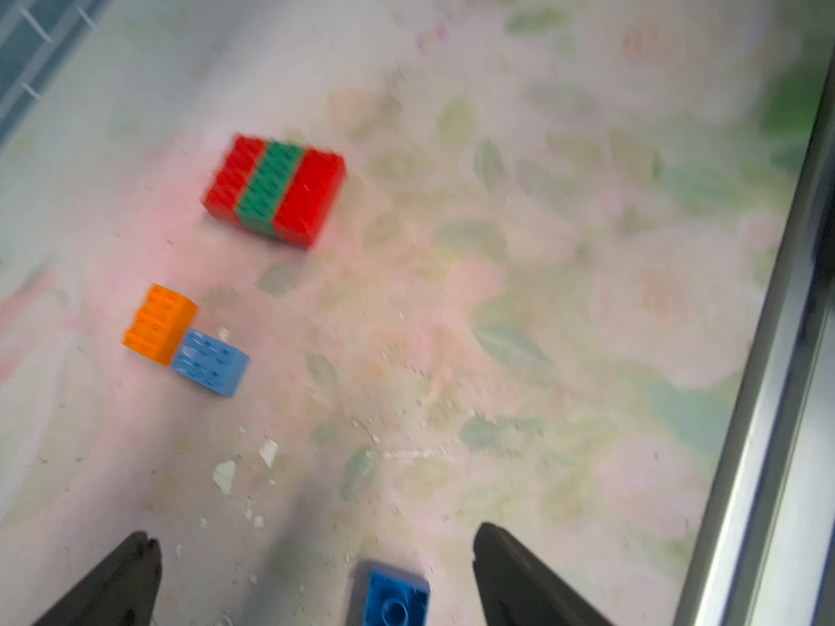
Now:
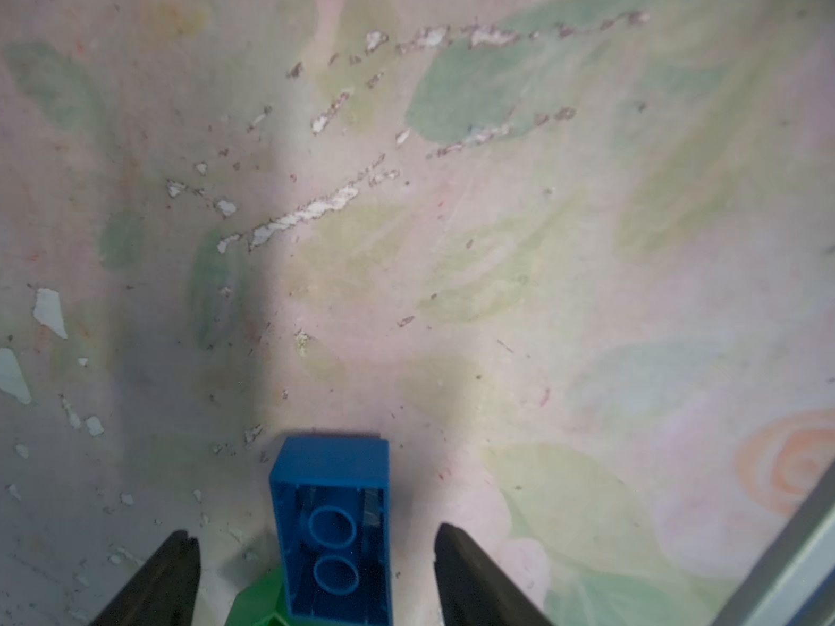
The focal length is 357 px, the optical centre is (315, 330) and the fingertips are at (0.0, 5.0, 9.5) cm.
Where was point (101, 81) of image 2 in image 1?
[341, 376]
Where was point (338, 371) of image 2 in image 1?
[408, 534]
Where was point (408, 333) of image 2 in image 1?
[446, 525]
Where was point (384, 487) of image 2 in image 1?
[426, 596]
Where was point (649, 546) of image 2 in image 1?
out of view
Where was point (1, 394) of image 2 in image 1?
[213, 484]
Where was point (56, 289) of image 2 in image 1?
[278, 443]
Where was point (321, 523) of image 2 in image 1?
[385, 613]
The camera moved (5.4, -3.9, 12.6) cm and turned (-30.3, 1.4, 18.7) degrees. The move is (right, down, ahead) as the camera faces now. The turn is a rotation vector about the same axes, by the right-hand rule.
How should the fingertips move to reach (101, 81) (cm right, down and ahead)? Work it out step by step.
Match in image 1: (341, 376)
Lens distortion: small
With the camera's turn undone = (341, 376) rotated by (30.3, -1.4, -18.7) degrees = (315, 172)
Parallax in x = 315 - 101 = 214 px
Pixels from centre = 315 - 315 = 0 px
Depth = (focal length * move right - pixels from centre * move ahead) / parallax = (357 * 5.4 - 0 * 12.6) / 214 = (1927.8 - 0) / 214 = 1927.8 / 214 = 9.0 cm
Right of the camera ~ -5.4 cm
Down from the camera ~ -5.9 cm
From the fingertips = (right, down, depth) - fingertips = (-5.4, -5.9, 9.0) - (0.0, 5.0, 9.5) = (-5.4, -10.9, -0.5) cm
Between the fingers? no
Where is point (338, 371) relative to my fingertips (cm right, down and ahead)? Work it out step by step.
Match in image 1: (408, 534)
Lens distortion: small
With the camera's turn undone = (408, 534) rotated by (30.3, -1.4, -18.7) degrees = (413, 296)
Parallax in x = 413 - 338 = 75 px
Pixels from centre = 413 - 315 = 98 px
Depth = (focal length * move right - pixels from centre * move ahead) / parallax = (357 * 5.4 - 98 * 12.6) / 75 = (1927.8 - 1234.8) / 75 = 693 / 75 = 9.2 cm
Right of the camera = (x - centre x) * depth / focal length = (338 - 315) * 9.2 / 357 = 0.6 cm
Down from the camera = (y - centre y) * depth / focal length = (371 - 330) * 9.2 / 357 = 1.1 cm
From the fingertips = (right, down, depth) - fingertips = (0.6, 1.1, 9.2) - (0.0, 5.0, 9.5) = (0.6, -3.9, -0.3) cm
Between the fingers? no
